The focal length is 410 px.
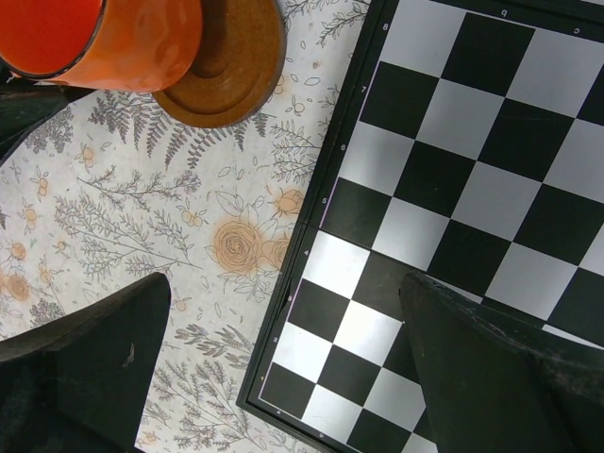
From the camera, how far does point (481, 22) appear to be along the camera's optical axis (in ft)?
0.716

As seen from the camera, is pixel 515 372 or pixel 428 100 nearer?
pixel 515 372

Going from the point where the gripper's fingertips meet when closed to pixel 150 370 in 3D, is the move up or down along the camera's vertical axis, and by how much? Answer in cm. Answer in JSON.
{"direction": "down", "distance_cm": 2.5}

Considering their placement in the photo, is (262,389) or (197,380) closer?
(262,389)

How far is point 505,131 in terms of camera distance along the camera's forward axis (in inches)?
8.85

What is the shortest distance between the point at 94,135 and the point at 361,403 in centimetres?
29.4

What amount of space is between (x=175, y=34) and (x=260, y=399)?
0.256m

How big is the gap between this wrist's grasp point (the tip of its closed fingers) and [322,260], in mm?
123

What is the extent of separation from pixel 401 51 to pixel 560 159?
0.103 metres

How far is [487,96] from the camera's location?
8.82 inches

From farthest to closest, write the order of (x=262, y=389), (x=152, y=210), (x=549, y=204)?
1. (x=152, y=210)
2. (x=262, y=389)
3. (x=549, y=204)

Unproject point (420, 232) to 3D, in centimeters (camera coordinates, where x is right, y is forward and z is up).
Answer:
(7.1, 24.8, -0.4)

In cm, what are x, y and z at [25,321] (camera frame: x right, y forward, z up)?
(-28.3, 40.0, -9.7)

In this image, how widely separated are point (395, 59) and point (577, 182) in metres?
0.117

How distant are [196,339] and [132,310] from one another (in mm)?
243

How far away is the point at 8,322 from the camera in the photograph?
1.339ft

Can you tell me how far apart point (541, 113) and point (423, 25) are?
79 mm

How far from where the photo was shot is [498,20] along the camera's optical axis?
0.709 ft

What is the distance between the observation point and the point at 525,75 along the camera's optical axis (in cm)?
21.7

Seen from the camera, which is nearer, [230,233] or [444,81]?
[444,81]

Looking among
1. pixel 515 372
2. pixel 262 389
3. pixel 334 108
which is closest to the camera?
pixel 515 372

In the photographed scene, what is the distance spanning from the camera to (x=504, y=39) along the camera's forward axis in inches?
8.54

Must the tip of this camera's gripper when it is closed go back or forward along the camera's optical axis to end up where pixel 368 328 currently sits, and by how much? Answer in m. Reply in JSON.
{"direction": "forward", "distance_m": 0.121}

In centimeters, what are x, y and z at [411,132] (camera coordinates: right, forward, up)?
(6.3, 23.9, 5.4)

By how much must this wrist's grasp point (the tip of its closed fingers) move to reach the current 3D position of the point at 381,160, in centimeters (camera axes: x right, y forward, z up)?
(5.4, 9.8, 5.9)

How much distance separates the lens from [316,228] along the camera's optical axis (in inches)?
10.54

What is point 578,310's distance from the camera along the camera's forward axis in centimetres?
23.1
